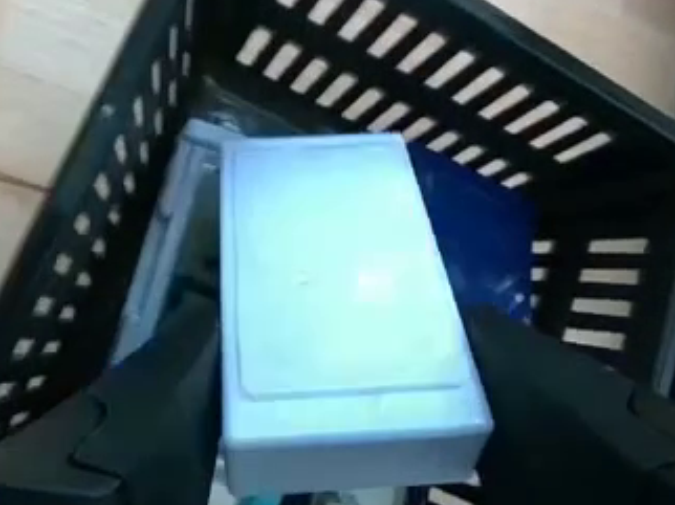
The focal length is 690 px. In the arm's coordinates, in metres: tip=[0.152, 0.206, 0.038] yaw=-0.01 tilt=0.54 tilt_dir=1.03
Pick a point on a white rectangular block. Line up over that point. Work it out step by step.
White rectangular block: pixel (344, 300)
Where the gripper would land: (353, 340)
Offset right in the image ≈ -0.005 m
Offset up in the image ≈ 0.007 m
Image right, in the arm's axes = (cos(yaw), sin(yaw)) = (cos(-0.01), sin(-0.01)) = (1.000, -0.010)
Image up, in the arm's axes = (-sin(yaw), cos(yaw)) = (0.010, 1.000)
Move = offset right · image right + offset up · image up = -0.005 · (1.000, -0.010) + 0.007 · (0.010, 1.000) = (-0.005, 0.007) m
Target = tip + move = (0.152, 0.206) + (-0.005, 0.007) = (0.147, 0.213) m
Length of the move = √((-0.005)² + 0.007²) = 0.009 m
Lined up to begin with (within 0.02 m)? 0.009 < 0.02, so yes
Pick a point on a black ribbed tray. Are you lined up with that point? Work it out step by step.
Black ribbed tray: pixel (606, 143)
Where the gripper would land: (353, 340)
Offset right in the image ≈ 0.062 m
Offset up in the image ≈ 0.039 m
Image right, in the arm's axes = (cos(yaw), sin(yaw)) = (cos(-0.01), sin(-0.01)) = (1.000, -0.010)
Image up, in the arm's axes = (-sin(yaw), cos(yaw)) = (0.010, 1.000)
Move = offset right · image right + offset up · image up = 0.062 · (1.000, -0.010) + 0.039 · (0.010, 1.000) = (0.062, 0.038) m
Target = tip + move = (0.152, 0.206) + (0.062, 0.038) = (0.214, 0.244) m
Length of the move = √(0.062² + 0.038²) = 0.073 m
Lined up (within 0.02 m)? 0.073 ≥ 0.02, so no
